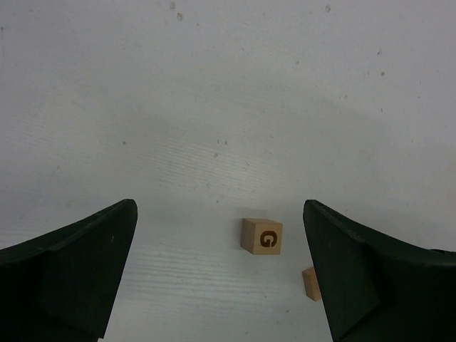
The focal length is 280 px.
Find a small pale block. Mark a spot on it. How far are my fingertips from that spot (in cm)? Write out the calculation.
Where the fingertips would meet: at (217, 219), depth ≈ 14.8 cm
Small pale block: at (261, 234), depth ≈ 26.0 cm
Forward = object depth - fingertip depth = 26.0 - 14.8 = 11.2 cm
Right of the fingertips ≈ 3.6 cm
Down from the fingertips ≈ 3.3 cm
Total distance = √(forward² + right² + down²) = √(11.2² + 3.6² + 3.3²) = 12.2 cm
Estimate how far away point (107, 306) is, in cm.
11.8
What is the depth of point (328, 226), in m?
0.111
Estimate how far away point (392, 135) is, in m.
0.361
